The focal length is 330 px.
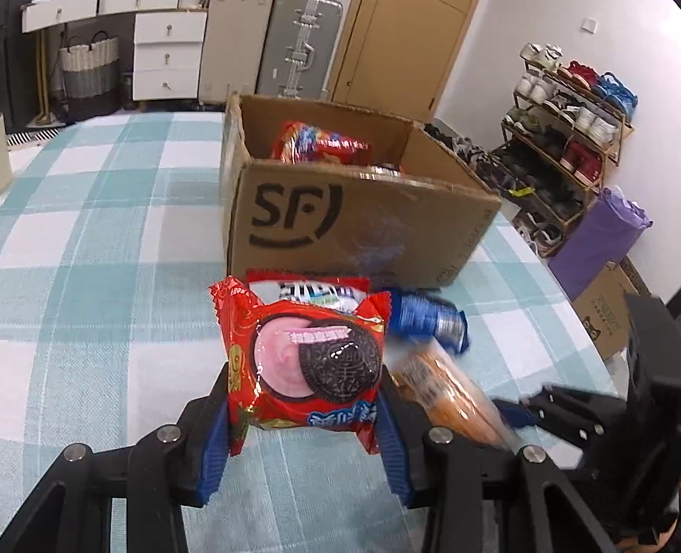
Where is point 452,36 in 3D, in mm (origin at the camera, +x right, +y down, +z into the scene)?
(1231, -2464, 2563)

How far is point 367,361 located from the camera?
0.336 ft

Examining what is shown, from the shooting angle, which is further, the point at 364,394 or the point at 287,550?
the point at 287,550

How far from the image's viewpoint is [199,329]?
0.25m

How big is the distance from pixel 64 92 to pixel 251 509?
262.2cm

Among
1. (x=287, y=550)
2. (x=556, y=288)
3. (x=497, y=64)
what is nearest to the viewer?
(x=287, y=550)

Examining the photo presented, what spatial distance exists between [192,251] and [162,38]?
1.93 metres

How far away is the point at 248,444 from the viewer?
20.6cm

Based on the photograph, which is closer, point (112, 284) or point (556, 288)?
point (112, 284)

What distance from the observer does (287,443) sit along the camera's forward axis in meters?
0.22

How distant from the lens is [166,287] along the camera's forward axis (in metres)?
0.27

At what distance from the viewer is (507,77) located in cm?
229.9

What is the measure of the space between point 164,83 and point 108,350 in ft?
6.80

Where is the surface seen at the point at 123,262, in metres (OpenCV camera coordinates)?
(-0.212, -0.015, 0.270)

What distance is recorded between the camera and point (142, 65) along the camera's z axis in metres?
1.42

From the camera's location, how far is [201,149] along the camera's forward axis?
1.478 feet

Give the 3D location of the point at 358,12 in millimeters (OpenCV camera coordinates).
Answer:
(238, -2398, 2250)

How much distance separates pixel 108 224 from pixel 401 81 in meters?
3.37

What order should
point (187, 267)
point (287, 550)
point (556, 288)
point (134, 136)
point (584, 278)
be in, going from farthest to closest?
point (584, 278)
point (556, 288)
point (134, 136)
point (187, 267)
point (287, 550)

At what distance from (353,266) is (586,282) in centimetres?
194.7

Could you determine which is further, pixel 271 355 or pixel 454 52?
pixel 454 52

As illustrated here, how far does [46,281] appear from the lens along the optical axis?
22.2cm

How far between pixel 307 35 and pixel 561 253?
6.830ft
